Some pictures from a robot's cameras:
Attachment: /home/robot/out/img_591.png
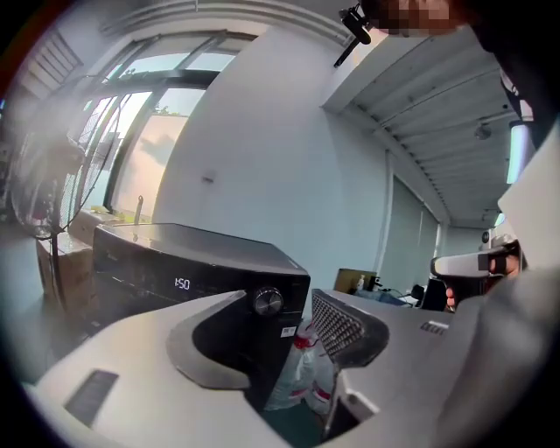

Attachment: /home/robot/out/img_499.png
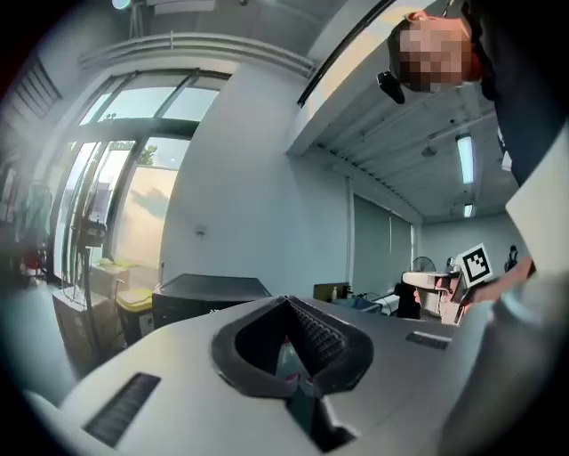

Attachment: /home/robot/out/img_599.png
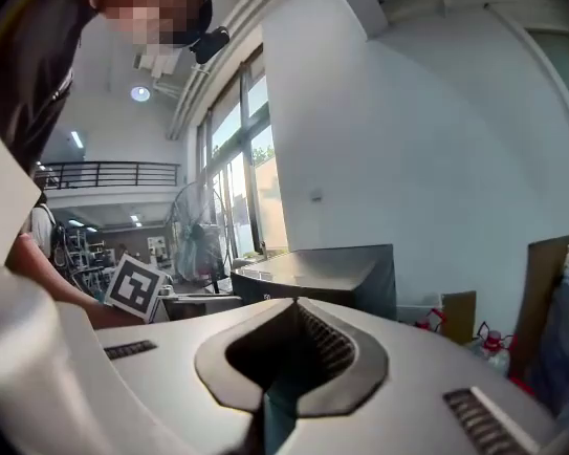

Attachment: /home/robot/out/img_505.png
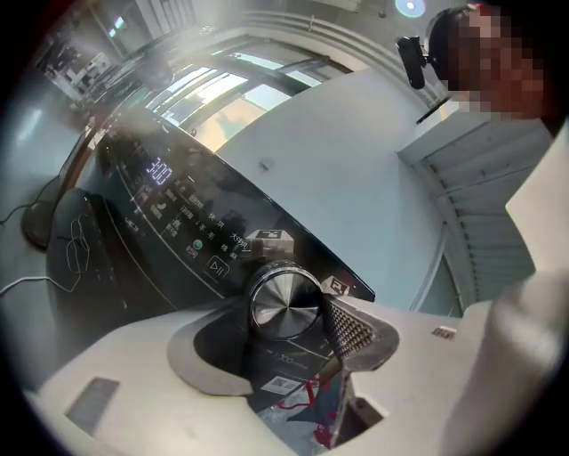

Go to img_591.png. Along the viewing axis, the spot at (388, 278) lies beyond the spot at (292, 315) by 146 cm.
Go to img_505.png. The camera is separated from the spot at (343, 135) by 101 cm.
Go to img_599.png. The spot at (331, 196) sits 111 cm from the camera.
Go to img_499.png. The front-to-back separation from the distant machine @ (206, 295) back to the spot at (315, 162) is 125 cm.
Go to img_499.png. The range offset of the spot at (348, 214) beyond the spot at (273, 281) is 58 cm.
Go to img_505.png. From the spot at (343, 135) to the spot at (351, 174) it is 40 cm.
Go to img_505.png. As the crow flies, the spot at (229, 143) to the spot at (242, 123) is 71 cm.
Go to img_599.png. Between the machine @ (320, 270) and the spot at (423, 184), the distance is 79 cm.
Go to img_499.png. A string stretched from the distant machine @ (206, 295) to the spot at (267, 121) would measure 213 cm.
